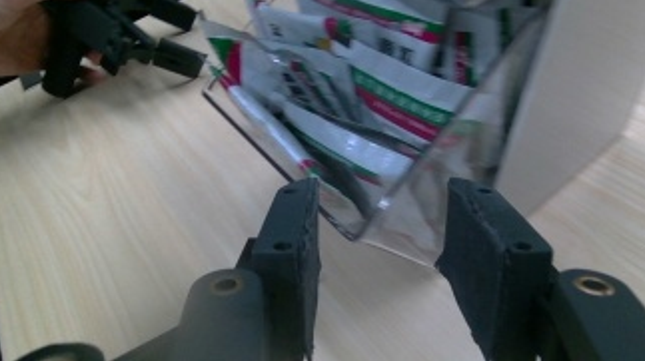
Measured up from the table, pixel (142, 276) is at zero centimetres.
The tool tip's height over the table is eleven centimetres.
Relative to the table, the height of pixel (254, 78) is nine centimetres.
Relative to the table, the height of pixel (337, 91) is nine centimetres.
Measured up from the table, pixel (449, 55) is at ten centimetres.
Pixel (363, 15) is eleven centimetres above the table.
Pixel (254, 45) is ten centimetres above the table.
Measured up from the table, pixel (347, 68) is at ten centimetres.
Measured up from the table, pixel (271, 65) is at ten centimetres.
